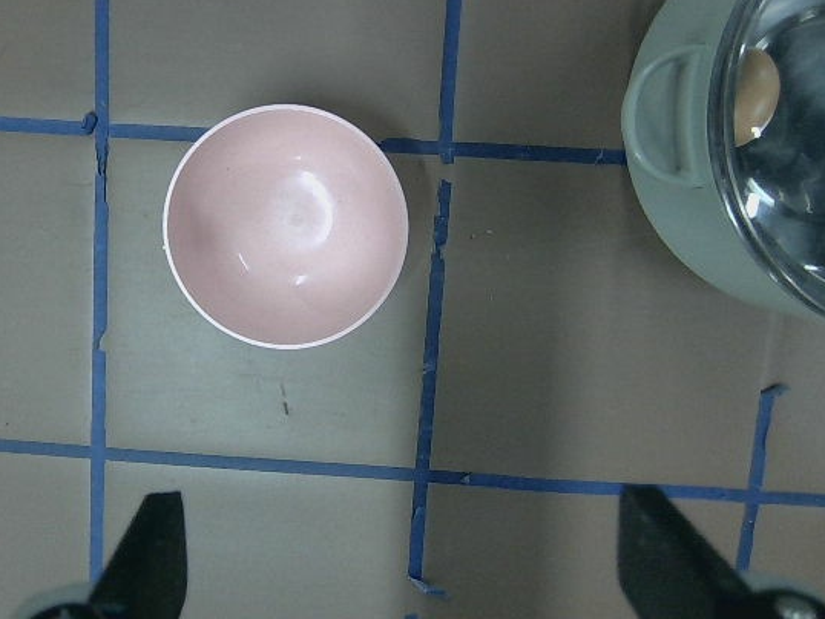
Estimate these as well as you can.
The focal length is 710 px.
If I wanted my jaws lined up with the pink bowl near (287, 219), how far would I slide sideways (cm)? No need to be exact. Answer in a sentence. The TCP must translate sideways to align with the pink bowl, by 5 centimetres left.
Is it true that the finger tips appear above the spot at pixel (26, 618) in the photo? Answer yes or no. Yes.
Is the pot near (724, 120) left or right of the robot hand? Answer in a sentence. From the hand's current position, the pot is to the right.
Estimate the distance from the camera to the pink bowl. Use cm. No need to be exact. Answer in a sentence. From the viewpoint of this photo, the pink bowl is 49 centimetres away.
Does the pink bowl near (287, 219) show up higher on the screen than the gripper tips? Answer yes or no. Yes.
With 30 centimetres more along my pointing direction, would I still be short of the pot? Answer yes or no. no
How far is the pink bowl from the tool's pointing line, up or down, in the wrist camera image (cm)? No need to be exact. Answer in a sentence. The gripper's vertical error to the pink bowl, expressed in its own frame, is 4 centimetres up.
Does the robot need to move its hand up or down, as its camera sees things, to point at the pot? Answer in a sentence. The gripper, to aim squarely at the pot, must move in the image up.
